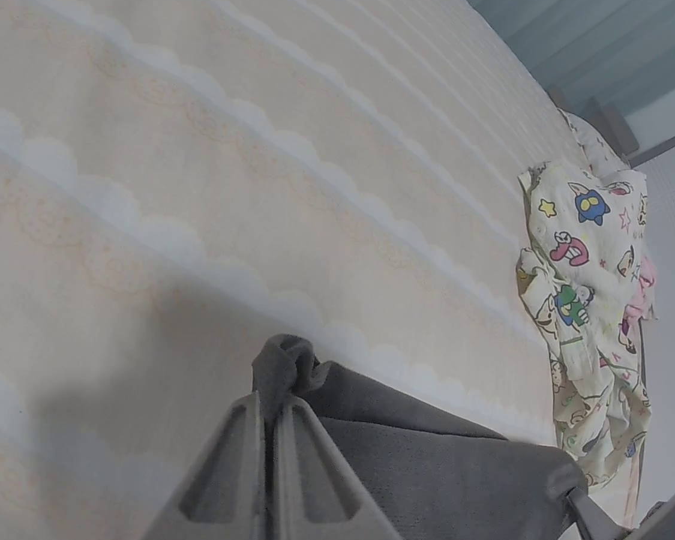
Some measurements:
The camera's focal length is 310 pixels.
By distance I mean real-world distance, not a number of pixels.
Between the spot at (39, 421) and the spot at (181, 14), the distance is 8.1 in.
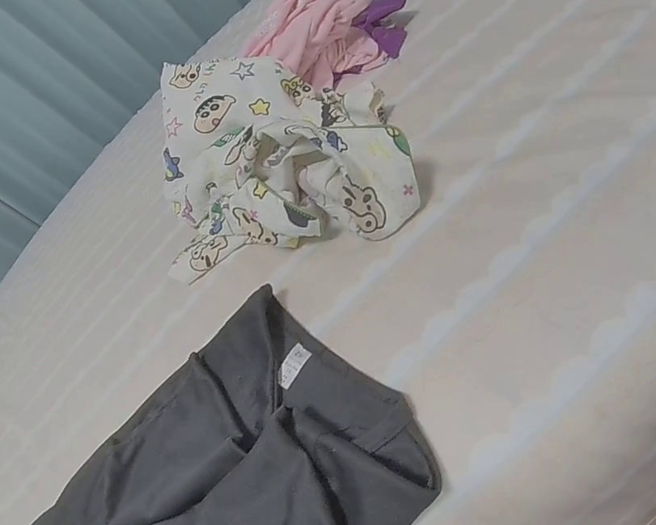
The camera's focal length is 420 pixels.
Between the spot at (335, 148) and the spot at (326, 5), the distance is 10.9 in.
